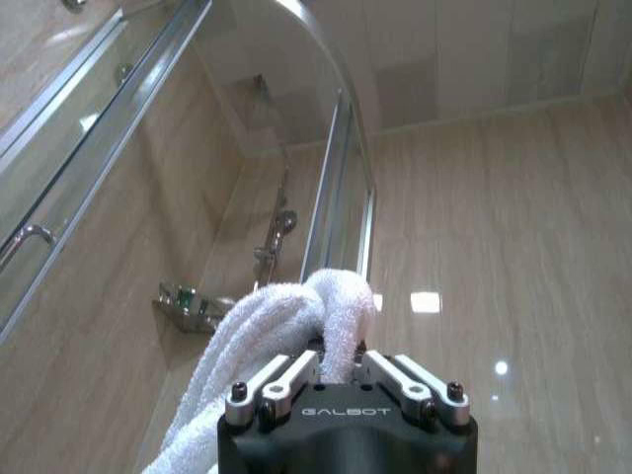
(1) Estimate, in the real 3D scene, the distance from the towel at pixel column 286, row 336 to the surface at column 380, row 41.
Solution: 4.9 feet.
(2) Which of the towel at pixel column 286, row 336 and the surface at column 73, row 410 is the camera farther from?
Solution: The surface at column 73, row 410.
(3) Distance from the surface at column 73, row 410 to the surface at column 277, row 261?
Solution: 2.8 feet.
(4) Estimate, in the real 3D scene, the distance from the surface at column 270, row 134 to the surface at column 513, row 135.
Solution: 4.1 feet.
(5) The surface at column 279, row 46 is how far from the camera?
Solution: 5.1 feet.
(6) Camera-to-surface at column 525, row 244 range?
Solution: 3.9 feet.
